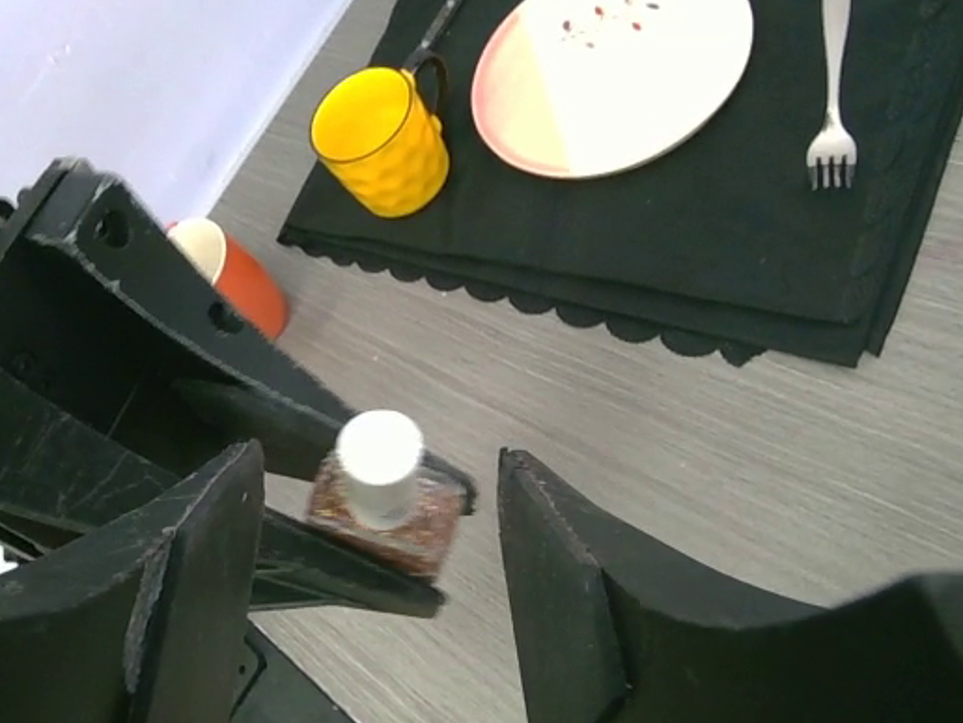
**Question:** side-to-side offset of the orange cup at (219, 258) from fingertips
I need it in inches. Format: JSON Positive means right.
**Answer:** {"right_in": -5.1}

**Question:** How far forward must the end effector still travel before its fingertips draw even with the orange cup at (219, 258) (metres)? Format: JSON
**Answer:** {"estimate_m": 0.350}

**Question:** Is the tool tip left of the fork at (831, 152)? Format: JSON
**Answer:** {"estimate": true}

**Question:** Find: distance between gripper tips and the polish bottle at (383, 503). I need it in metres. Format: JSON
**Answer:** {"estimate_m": 0.007}

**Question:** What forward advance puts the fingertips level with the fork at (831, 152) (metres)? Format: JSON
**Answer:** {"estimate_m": 0.325}

